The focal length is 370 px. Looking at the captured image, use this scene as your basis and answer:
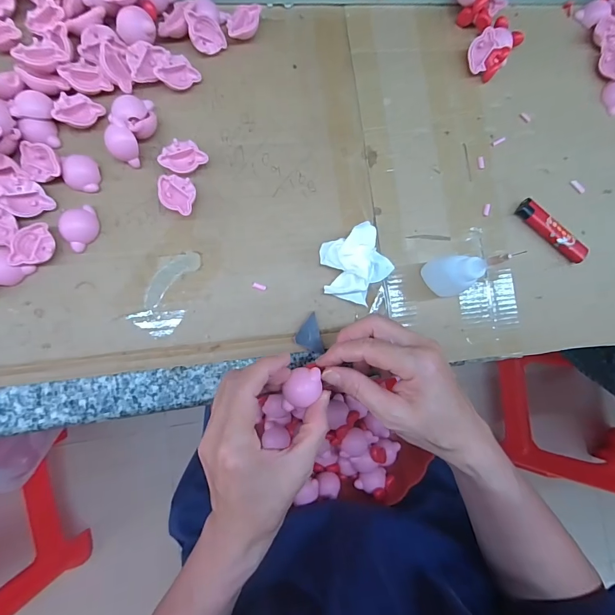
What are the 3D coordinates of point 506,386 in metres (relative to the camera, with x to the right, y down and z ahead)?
(0.508, 0.201, 0.946)

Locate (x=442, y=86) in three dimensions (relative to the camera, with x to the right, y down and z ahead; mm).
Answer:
(129, -211, 353)

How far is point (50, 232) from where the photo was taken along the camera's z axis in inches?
11.39

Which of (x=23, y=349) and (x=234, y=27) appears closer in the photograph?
(x=23, y=349)

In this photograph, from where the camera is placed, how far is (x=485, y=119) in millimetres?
357

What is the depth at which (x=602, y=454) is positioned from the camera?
40.91 inches

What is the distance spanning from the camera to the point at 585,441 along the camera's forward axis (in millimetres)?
1072

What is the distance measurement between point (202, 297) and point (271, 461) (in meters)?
0.144

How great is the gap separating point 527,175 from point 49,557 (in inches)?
42.03

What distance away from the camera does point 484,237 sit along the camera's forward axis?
0.346 m

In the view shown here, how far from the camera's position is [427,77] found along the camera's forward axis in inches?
13.86

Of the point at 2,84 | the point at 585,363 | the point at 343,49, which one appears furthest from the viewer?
the point at 585,363

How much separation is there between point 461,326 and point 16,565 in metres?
1.215

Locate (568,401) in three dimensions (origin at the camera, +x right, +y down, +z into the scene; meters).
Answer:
(0.749, 0.269, 1.062)

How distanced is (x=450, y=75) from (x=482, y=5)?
0.061 metres

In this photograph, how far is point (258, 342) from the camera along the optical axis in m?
0.312

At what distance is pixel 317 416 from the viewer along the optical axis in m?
0.265

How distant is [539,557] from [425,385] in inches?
6.94

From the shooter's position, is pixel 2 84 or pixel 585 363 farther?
pixel 585 363

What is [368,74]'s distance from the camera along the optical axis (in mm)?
345

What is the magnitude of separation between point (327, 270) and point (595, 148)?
0.971 ft

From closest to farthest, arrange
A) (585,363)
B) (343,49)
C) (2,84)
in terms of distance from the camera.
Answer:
(2,84)
(343,49)
(585,363)
